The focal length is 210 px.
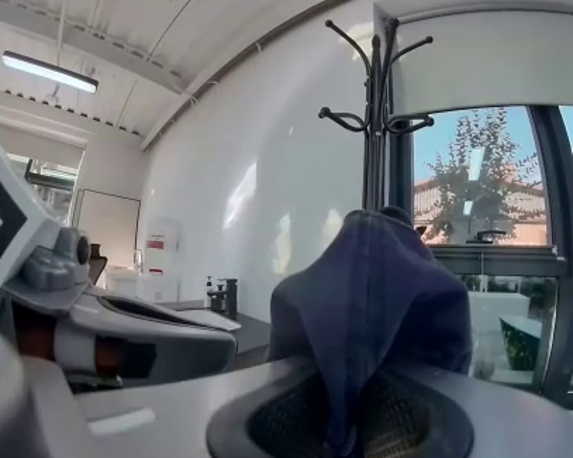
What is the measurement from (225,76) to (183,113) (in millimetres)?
965

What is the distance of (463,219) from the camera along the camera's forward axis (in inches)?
26.91

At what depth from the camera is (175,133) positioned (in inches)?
102.47

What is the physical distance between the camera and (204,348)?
0.119 meters

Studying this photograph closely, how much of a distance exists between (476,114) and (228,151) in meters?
1.457

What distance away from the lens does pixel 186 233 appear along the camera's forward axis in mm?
1680

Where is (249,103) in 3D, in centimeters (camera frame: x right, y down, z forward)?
(-28.4, -86.3, 142.7)

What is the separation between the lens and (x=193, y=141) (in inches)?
79.11

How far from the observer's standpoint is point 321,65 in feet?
3.383

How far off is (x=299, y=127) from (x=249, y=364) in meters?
1.029

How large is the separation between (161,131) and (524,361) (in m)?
4.458

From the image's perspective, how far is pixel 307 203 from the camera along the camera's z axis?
0.887 meters

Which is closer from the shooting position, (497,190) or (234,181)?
(497,190)

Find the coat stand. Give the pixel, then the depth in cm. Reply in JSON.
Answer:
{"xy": [375, 134], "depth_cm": 43.1}

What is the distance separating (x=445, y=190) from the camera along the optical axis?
2.468 feet

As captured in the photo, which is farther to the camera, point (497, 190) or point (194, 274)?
point (194, 274)

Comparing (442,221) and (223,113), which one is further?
(223,113)

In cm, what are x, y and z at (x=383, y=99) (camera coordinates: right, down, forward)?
(21.6, -32.2, 44.1)
